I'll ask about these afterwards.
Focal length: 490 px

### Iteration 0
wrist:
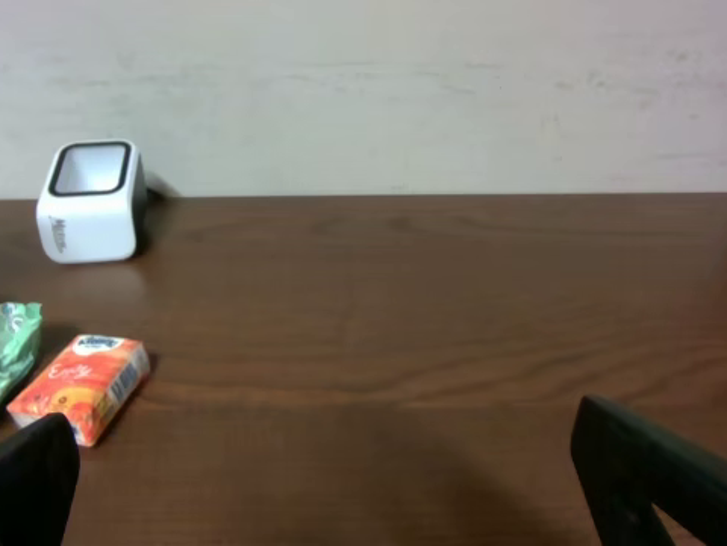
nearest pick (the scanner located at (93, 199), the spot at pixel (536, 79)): scanner located at (93, 199)
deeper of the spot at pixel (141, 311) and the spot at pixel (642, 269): spot at pixel (642, 269)
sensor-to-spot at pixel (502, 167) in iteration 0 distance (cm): 63

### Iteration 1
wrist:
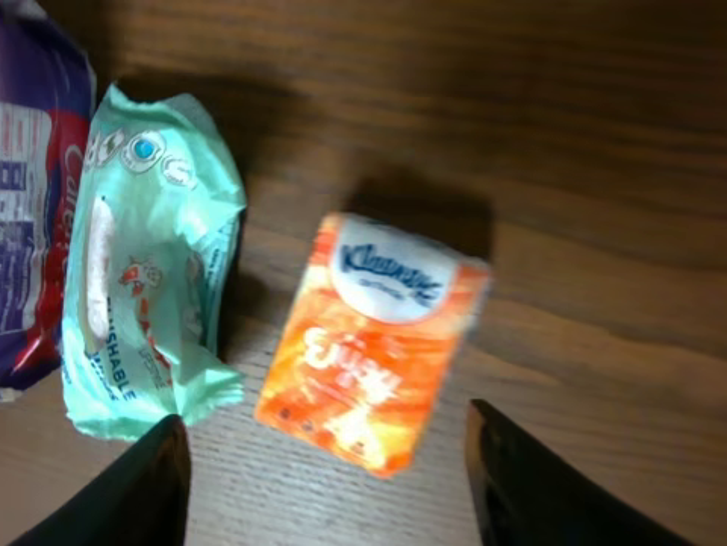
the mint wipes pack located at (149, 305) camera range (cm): 15
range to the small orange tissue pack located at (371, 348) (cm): 15
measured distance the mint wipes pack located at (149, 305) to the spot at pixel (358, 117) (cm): 9
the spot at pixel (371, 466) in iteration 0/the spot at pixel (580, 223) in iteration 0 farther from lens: spot at pixel (580, 223) in iteration 0

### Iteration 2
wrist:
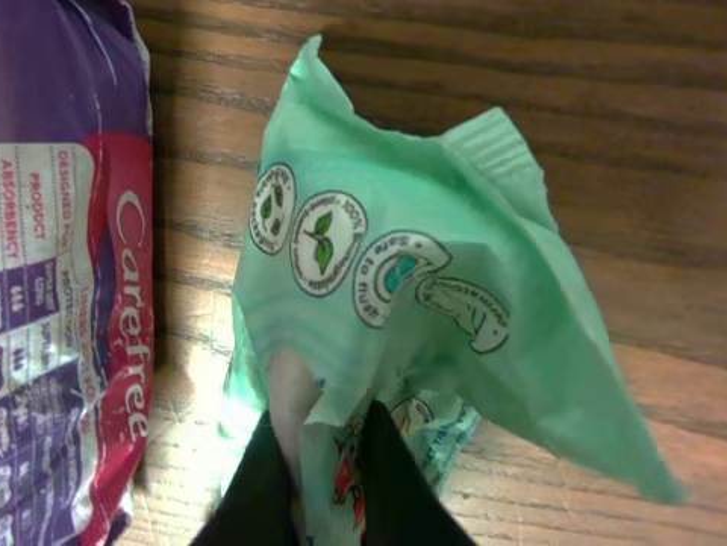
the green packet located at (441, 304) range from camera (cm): 9
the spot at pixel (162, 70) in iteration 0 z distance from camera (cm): 52
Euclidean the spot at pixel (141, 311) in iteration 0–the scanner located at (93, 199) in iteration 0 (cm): 12
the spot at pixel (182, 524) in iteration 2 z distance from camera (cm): 13
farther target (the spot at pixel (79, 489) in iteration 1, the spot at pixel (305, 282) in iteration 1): spot at pixel (79, 489) in iteration 1
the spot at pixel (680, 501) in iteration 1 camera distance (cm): 18
